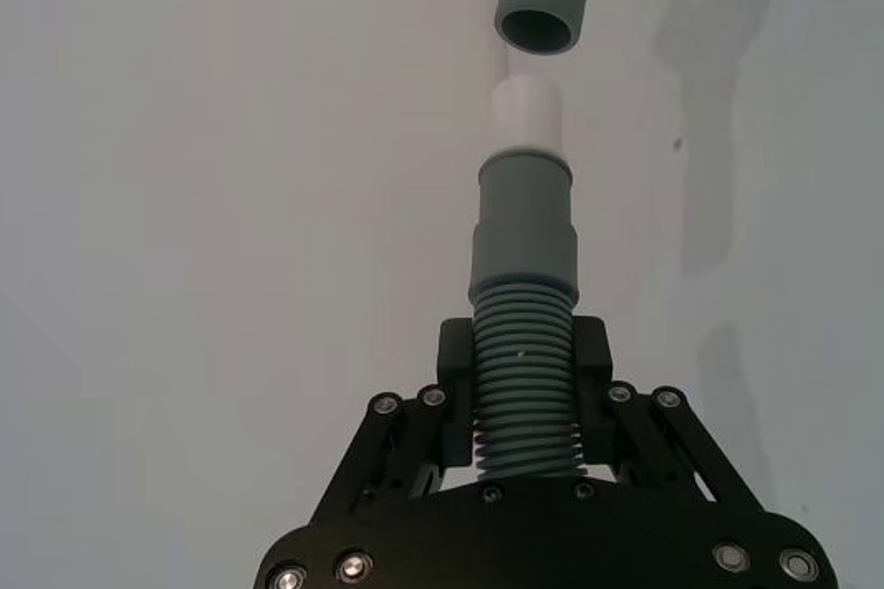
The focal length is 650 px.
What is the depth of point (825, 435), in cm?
17.4
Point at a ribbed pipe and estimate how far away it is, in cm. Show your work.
Pixel: (525, 389)
Endpoints: (478, 381), (572, 377)
Apparent size = sqrt((572 - 478)**2 + (381 - 377)**2) = 94 px
Real size ~ 2.2 cm
Depth = focal length * real size / apparent size = 650 * 2.2 / 94 = 15.2 cm
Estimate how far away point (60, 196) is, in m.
0.381
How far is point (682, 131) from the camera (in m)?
0.259
